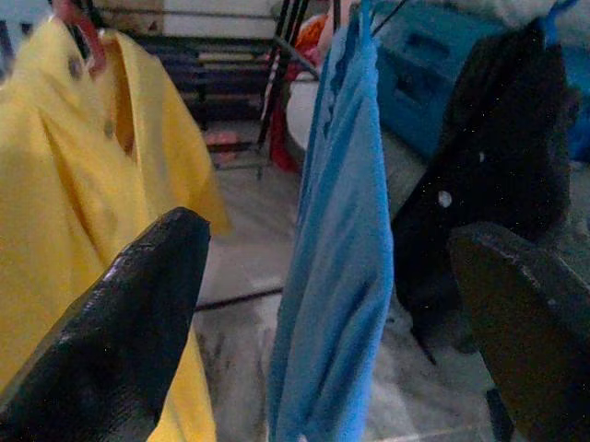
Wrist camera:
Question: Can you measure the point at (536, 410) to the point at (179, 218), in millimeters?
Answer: Just about 85 mm.

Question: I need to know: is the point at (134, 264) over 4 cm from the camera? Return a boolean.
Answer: True

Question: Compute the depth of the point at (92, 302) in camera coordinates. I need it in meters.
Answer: Looks like 0.06 m.

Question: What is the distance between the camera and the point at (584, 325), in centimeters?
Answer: Approximately 6 cm.

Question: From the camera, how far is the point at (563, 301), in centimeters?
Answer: I'd say 6 cm.

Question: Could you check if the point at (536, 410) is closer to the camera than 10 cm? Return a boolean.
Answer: True

